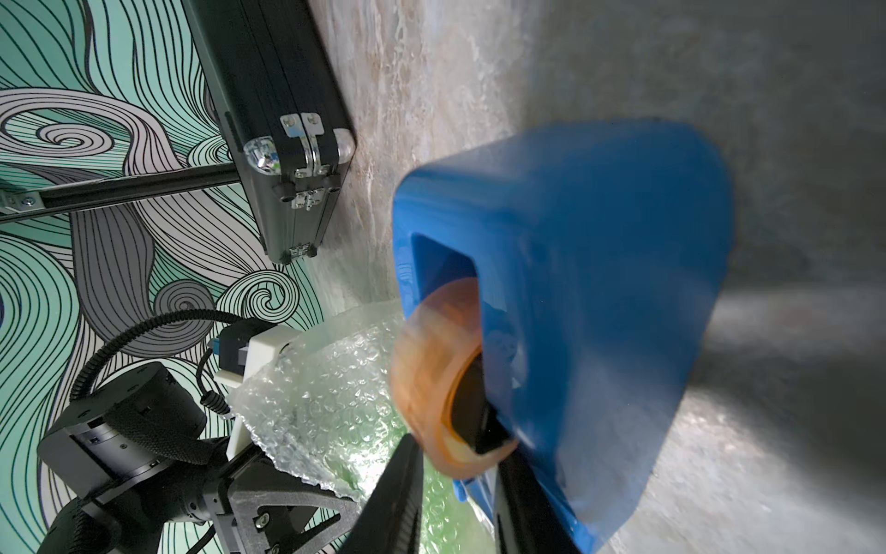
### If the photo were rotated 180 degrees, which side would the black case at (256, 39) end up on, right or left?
right

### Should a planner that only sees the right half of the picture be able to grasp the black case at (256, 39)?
no

